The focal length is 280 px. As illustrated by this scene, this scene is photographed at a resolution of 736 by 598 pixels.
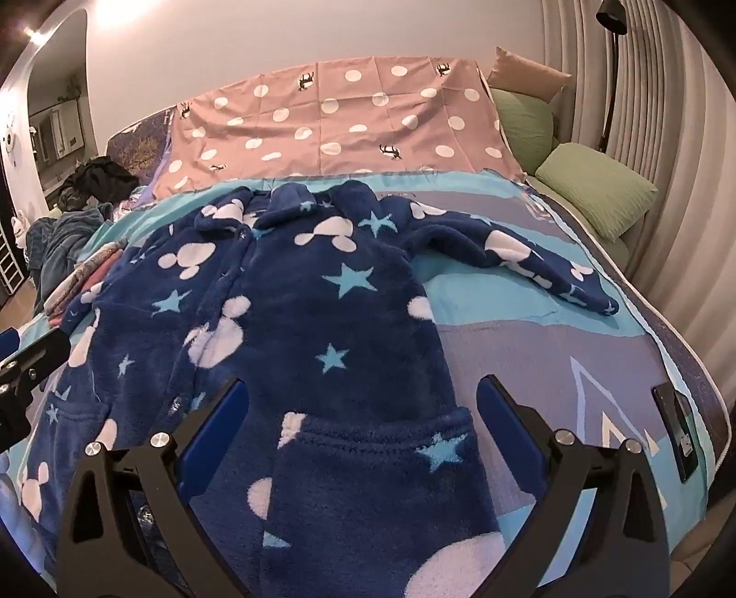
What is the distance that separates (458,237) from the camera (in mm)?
298

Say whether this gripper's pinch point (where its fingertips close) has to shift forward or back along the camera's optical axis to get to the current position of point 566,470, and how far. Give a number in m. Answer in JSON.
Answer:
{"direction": "back", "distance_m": 0.081}

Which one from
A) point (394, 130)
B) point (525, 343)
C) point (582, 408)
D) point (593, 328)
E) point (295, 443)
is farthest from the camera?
point (394, 130)

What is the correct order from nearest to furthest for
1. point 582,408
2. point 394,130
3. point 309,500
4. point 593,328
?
point 309,500 → point 582,408 → point 593,328 → point 394,130

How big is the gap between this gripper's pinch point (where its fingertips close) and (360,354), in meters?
0.078

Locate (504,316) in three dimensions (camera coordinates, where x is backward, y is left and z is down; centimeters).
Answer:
(-25.4, -13.9, 1.6)

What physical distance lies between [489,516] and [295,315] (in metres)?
0.211

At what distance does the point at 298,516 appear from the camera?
0.115 metres

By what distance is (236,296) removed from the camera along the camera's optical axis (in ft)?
0.849

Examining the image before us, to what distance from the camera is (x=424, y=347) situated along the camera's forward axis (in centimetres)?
20.4

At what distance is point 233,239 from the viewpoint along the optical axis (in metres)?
0.353

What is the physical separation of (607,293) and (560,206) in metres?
0.480

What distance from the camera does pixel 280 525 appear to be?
0.361ft

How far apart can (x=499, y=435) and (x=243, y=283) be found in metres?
0.267

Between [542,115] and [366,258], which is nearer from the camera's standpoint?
[366,258]

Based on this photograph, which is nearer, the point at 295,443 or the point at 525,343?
the point at 295,443

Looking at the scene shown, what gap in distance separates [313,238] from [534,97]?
4.507 ft

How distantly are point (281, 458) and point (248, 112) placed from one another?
126.5 cm

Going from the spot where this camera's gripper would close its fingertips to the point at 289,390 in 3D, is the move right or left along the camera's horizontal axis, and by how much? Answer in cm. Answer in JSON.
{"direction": "left", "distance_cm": 5.2}

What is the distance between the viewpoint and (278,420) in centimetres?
16.2

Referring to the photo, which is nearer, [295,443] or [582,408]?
[295,443]

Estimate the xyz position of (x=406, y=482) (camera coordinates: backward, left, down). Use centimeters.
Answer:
(-12.8, -2.3, 9.8)

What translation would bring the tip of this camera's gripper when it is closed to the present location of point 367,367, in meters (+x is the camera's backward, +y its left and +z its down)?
(-0.069, -0.001, 0.011)

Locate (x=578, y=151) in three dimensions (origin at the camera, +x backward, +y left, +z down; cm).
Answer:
(-79.6, -88.8, -61.6)

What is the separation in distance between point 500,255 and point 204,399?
0.327 m

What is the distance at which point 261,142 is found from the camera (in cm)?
90.7

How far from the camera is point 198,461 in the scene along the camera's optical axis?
0.063 meters
